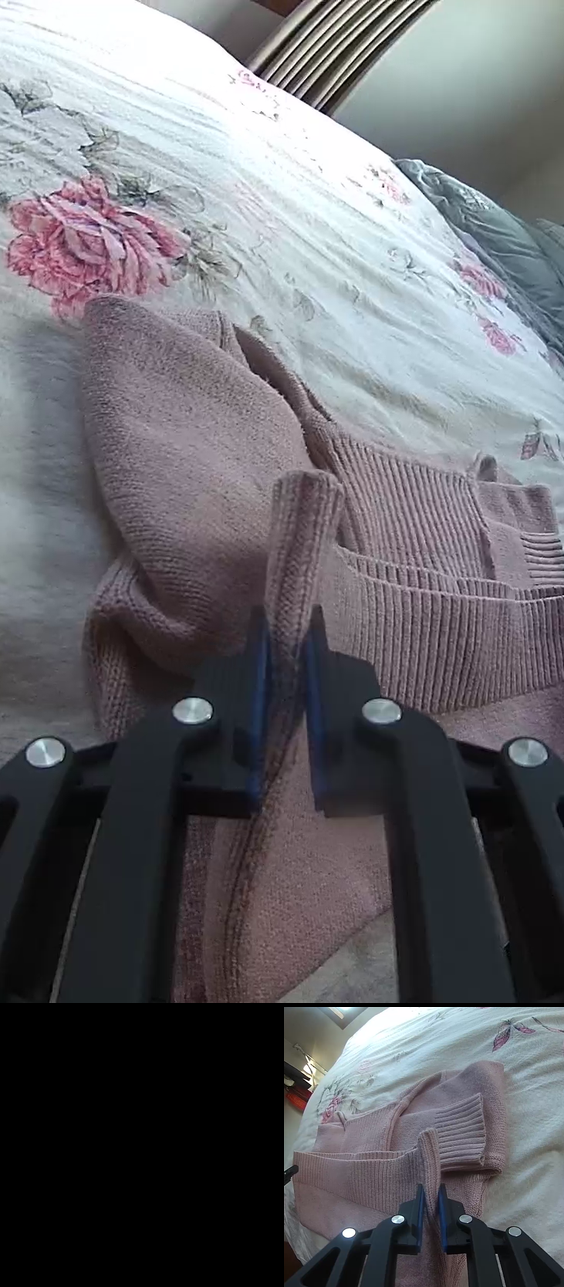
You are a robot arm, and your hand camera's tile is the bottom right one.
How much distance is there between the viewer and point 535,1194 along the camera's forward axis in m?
0.121

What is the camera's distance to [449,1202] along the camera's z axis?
98 mm

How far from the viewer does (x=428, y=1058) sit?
0.300m

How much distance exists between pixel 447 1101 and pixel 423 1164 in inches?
4.97

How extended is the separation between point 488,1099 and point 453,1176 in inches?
3.89

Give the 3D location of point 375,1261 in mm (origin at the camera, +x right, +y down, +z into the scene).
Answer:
(-20, 47, 51)

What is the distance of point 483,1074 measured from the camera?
7.12 inches

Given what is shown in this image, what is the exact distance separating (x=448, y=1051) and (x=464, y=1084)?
11.9 cm

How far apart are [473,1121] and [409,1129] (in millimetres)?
106

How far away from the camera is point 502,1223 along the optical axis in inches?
5.09

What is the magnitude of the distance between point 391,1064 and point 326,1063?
266.5cm

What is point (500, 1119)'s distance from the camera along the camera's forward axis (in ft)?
0.529

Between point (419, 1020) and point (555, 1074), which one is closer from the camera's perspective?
point (555, 1074)

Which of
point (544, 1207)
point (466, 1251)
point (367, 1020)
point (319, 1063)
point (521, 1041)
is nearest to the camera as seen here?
point (466, 1251)

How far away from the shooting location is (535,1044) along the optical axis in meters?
0.159

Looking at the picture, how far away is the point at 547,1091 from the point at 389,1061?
1.325 ft

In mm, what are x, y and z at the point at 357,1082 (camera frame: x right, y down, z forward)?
(-210, -201, 437)

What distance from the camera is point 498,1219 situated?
0.133 meters

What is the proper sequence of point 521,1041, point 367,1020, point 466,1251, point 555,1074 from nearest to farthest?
point 466,1251 → point 555,1074 → point 521,1041 → point 367,1020

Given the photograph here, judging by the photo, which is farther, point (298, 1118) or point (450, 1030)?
point (298, 1118)

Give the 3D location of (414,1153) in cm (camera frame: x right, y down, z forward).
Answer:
(-0.9, 0.6, 15.3)

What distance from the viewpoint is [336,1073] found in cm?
59.6

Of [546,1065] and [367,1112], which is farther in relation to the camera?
[367,1112]
